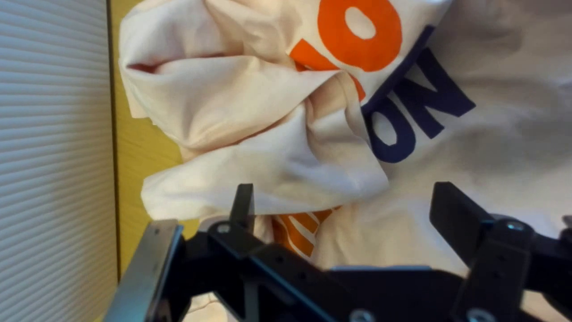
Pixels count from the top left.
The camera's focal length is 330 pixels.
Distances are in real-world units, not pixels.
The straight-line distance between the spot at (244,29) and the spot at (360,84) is 8 cm.
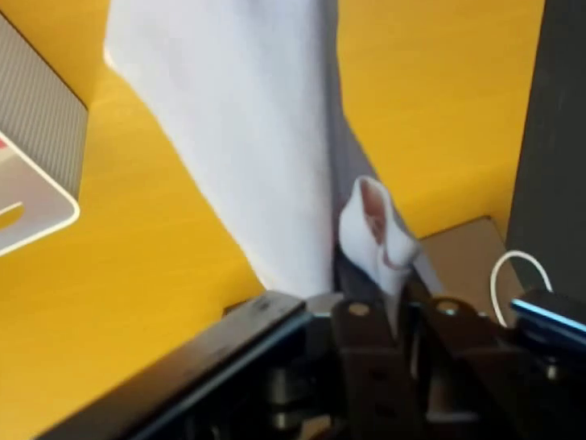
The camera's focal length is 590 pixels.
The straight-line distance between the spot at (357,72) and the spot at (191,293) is 47 cm.
